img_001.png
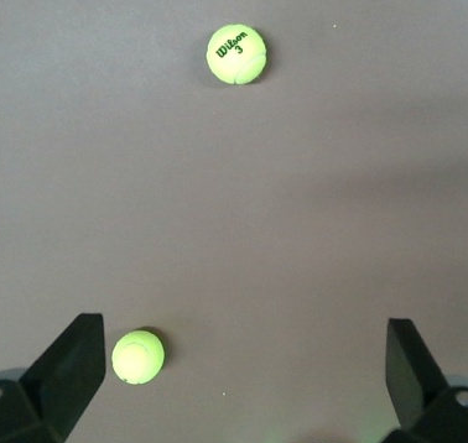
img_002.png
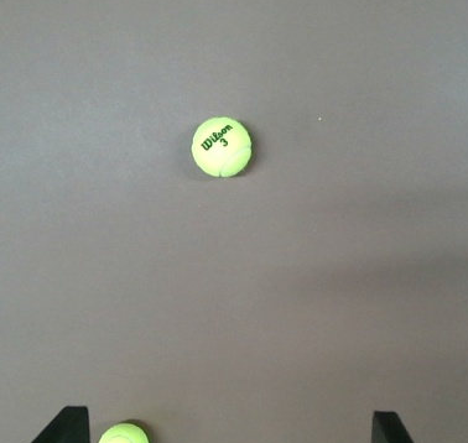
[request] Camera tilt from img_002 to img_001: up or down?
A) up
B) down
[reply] B)
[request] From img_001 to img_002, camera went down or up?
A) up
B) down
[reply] A)
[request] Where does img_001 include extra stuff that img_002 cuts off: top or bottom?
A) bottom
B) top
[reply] A)
